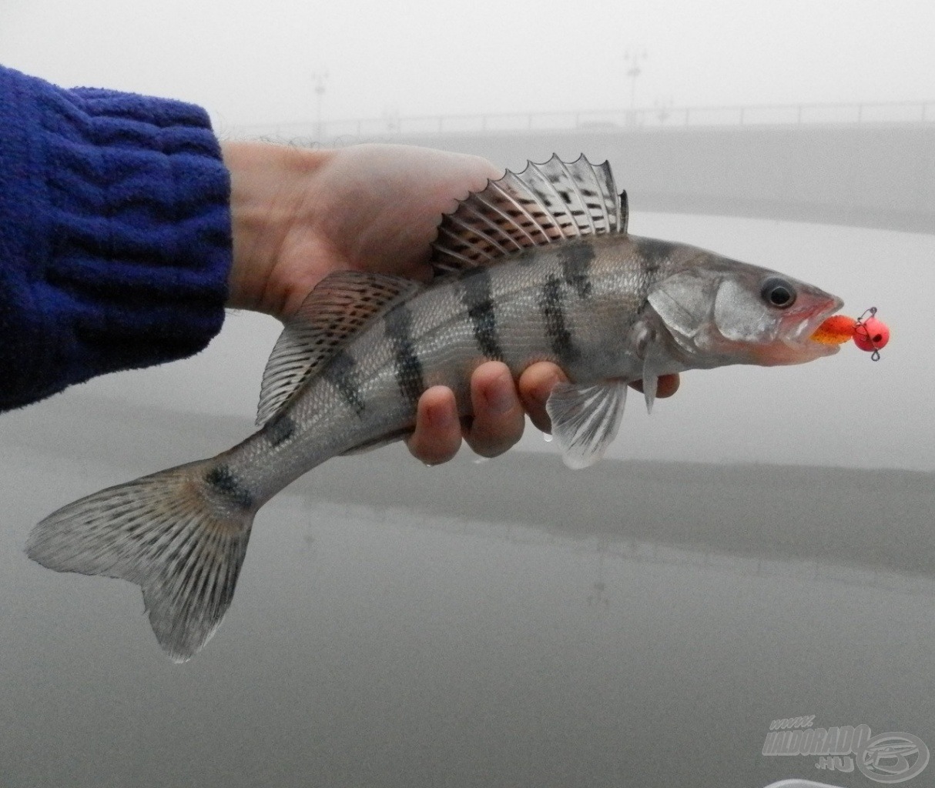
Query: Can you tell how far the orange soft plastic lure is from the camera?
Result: around 16.7 inches
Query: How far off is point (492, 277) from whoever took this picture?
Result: around 17.2 inches
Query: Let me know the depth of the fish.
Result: around 17.2 inches
